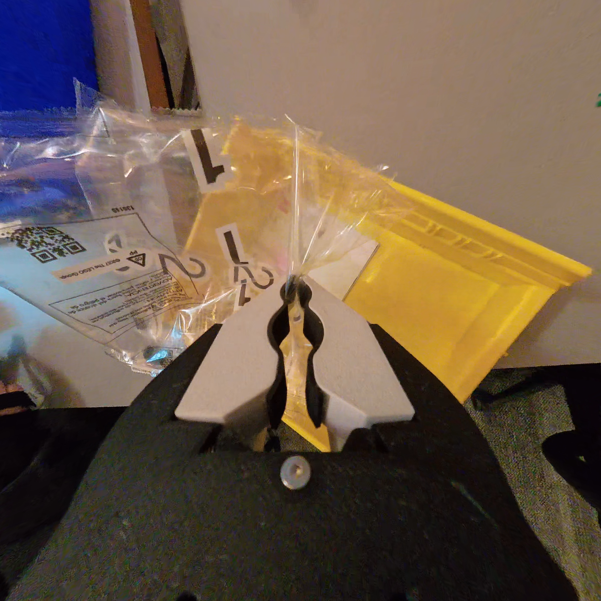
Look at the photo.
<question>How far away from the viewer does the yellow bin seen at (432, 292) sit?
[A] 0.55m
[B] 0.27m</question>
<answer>[B]</answer>
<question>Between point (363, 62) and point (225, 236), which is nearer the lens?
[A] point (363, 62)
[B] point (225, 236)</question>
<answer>[B]</answer>
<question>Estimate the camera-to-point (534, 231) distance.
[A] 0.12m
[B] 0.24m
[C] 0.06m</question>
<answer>[B]</answer>
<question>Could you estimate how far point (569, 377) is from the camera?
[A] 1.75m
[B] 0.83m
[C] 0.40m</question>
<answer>[C]</answer>
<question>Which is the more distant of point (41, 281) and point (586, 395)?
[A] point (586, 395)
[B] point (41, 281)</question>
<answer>[A]</answer>
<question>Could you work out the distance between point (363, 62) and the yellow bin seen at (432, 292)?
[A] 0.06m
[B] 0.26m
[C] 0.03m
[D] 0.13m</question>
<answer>[B]</answer>
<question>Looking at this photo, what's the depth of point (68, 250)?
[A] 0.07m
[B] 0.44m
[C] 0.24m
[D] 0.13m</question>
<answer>[D]</answer>
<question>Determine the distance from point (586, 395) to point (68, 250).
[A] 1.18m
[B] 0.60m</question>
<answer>[B]</answer>
